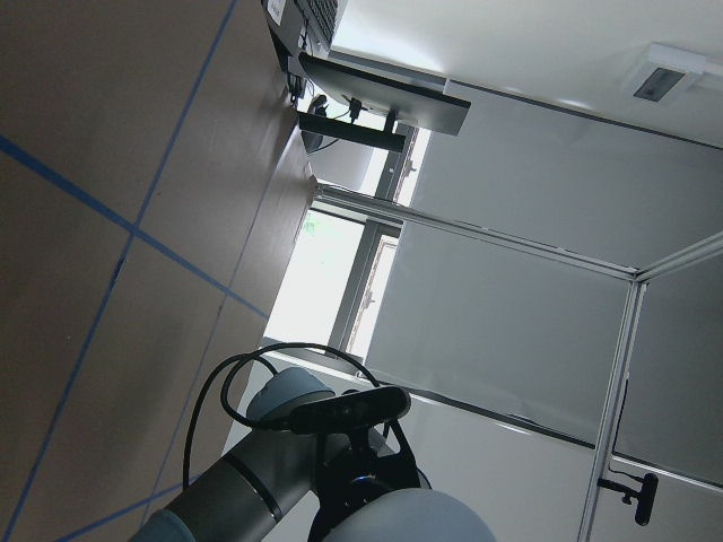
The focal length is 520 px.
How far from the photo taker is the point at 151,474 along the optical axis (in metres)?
0.914

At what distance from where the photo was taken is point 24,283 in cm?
47.6

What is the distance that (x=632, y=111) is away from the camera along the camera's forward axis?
2718 mm

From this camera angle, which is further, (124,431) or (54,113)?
(124,431)

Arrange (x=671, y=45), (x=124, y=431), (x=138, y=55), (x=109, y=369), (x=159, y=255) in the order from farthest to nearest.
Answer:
(x=671, y=45)
(x=124, y=431)
(x=159, y=255)
(x=109, y=369)
(x=138, y=55)

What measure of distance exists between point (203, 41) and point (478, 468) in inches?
94.72

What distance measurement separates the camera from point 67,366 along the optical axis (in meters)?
0.581

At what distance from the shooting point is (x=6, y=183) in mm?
422

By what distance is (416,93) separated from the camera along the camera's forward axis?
933 mm

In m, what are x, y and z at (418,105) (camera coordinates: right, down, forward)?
(0.111, -0.325, 1.016)

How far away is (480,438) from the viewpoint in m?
2.585

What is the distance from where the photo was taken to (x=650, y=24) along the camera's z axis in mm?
2101

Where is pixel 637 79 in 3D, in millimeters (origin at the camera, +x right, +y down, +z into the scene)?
(1274, -894, 2410)

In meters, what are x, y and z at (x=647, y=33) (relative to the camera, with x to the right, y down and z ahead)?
(1.181, -0.990, 2.152)

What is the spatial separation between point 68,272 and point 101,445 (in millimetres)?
298

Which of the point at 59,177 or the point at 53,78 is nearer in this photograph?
the point at 53,78

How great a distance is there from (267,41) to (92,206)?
1.491 feet

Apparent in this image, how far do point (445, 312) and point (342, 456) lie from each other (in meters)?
2.348

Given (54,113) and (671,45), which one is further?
(671,45)

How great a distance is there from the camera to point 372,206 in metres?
1.463

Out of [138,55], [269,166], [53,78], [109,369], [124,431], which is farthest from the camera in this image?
[269,166]

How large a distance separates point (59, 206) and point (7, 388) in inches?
7.12

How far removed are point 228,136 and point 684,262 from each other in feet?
3.339
